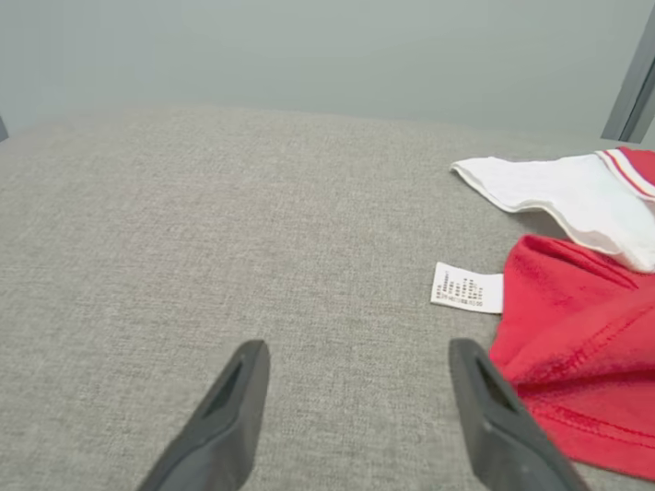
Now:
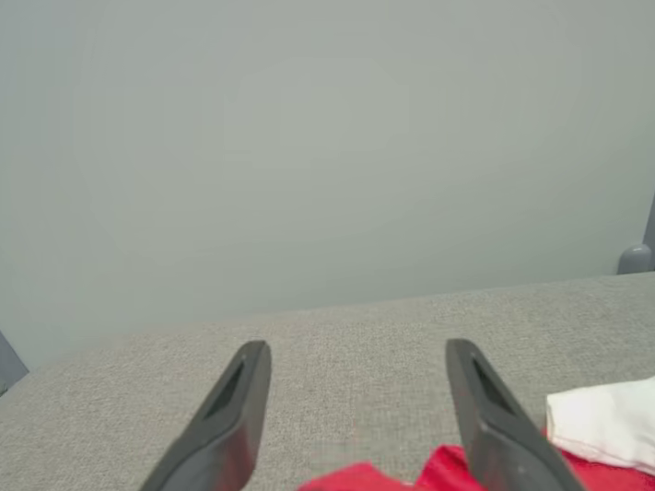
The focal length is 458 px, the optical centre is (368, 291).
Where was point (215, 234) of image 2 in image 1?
[223, 60]
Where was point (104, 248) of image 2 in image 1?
[118, 53]
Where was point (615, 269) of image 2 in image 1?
hidden
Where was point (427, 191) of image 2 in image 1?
[420, 59]
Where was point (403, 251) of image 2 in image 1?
[389, 113]
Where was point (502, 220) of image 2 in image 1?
[479, 102]
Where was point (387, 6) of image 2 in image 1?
out of view
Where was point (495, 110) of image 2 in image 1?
out of view
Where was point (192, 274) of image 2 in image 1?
[196, 96]
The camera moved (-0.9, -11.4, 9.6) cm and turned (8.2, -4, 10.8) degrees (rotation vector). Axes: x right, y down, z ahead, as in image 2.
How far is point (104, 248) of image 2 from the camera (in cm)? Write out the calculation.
Match in image 1: (118, 53)
Lens distortion: too large to triangulate
Depth by eye ≈ 57.1 cm
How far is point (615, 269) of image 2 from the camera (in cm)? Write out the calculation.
Match in image 1: hidden, so can't triangulate
Depth by eye ≈ 60.9 cm
